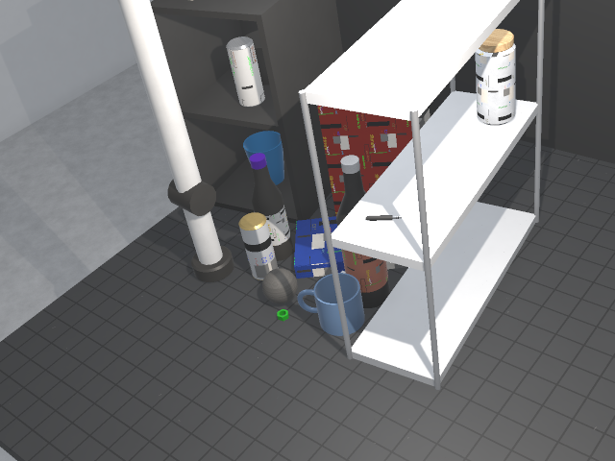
straight-line distance the can seen at (245, 71) to the cup seen at (272, 156)	23 cm
viewer distance to the cup seen at (272, 156)	174 cm
viewer distance to the can seen at (245, 71)	157 cm
